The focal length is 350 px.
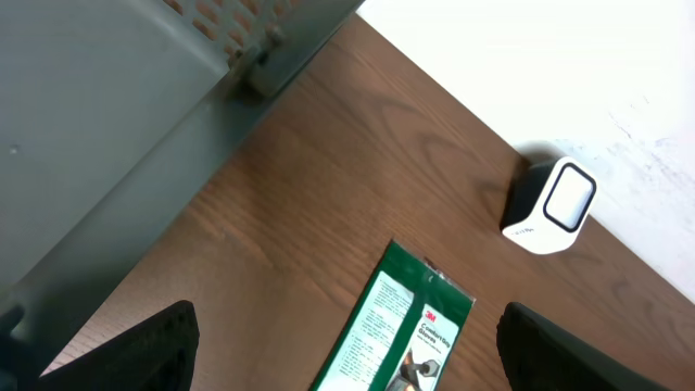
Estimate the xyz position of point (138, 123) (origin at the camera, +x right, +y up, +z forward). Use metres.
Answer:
(-0.205, 0.071, 0.339)

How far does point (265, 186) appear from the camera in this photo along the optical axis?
38.4 cm

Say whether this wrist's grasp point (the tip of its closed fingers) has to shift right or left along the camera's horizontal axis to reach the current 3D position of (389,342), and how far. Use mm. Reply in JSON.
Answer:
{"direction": "right", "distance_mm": 45}

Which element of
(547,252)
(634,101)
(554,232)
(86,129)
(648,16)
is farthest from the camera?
(547,252)

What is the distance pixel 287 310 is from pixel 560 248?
0.391 m

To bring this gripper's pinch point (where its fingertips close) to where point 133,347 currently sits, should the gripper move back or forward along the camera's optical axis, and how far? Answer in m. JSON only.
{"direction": "back", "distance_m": 0.027}

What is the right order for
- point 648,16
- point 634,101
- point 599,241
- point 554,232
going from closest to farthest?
point 648,16
point 634,101
point 554,232
point 599,241

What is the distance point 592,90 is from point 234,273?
47.3cm

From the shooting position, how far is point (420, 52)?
49.8 centimetres

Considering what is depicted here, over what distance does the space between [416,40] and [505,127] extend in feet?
0.637

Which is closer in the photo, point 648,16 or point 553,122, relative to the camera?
point 648,16

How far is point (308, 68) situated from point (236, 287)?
271mm

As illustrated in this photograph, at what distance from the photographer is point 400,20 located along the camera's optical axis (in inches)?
18.51

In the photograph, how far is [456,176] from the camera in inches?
19.79

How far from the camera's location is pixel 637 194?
53.7 cm

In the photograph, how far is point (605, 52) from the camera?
389 millimetres

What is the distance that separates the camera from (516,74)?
461 mm

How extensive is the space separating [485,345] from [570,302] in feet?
0.625

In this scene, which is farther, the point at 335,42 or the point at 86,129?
the point at 335,42

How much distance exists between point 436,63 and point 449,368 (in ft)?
1.343

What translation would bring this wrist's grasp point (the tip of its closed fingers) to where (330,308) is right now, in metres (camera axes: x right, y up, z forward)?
(-0.020, -0.090, 0.292)

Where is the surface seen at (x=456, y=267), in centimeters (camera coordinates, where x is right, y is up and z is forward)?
(14.2, -9.5, 47.0)

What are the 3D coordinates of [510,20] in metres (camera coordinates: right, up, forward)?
(0.187, 0.205, 0.406)

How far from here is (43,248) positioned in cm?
29.1

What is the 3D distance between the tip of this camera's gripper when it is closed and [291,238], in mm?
296

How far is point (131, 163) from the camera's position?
12.98 inches

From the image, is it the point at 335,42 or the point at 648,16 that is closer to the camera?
the point at 648,16
